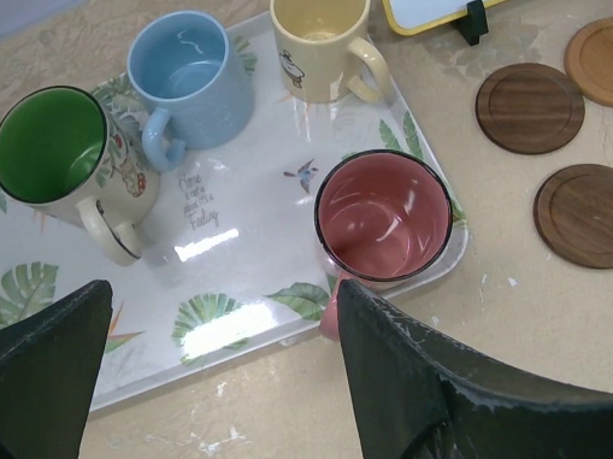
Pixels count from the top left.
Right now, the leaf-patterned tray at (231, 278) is 0.28 metres from the gripper tips.
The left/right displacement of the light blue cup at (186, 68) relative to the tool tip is 0.05 metres left.
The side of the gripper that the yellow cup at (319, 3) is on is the right.
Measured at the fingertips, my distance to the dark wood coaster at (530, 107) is 0.39 metres.
